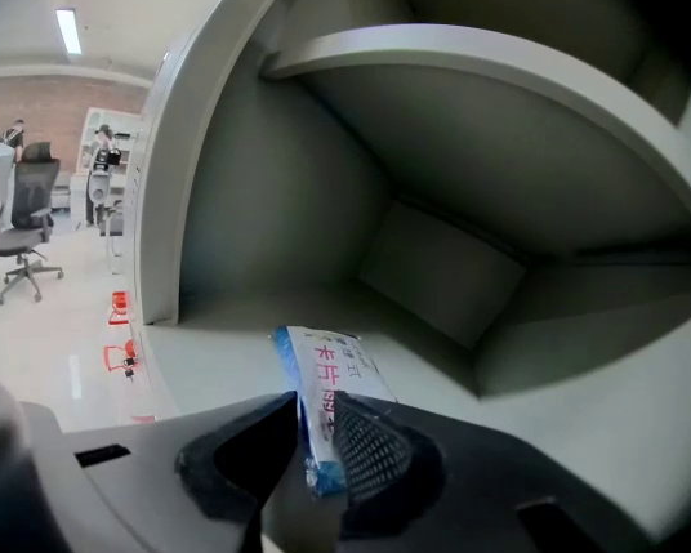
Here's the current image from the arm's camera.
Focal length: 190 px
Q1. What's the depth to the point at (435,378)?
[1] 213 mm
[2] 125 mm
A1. 1

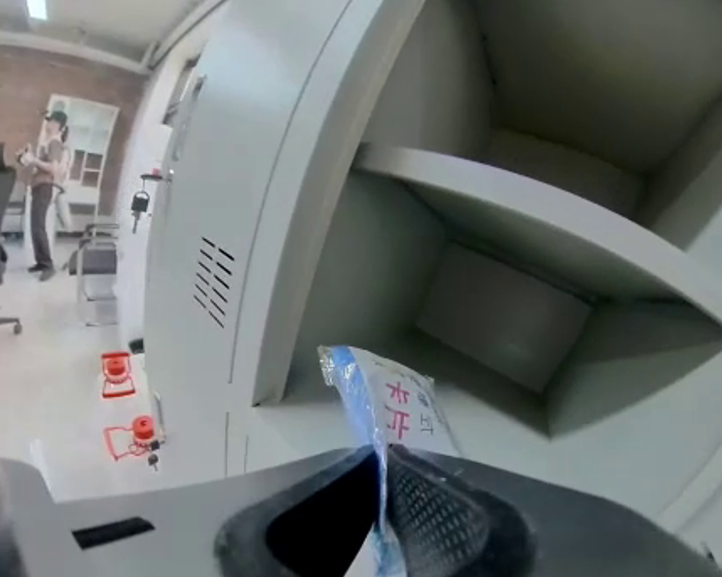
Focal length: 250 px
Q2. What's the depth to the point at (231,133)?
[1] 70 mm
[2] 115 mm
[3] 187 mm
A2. 3

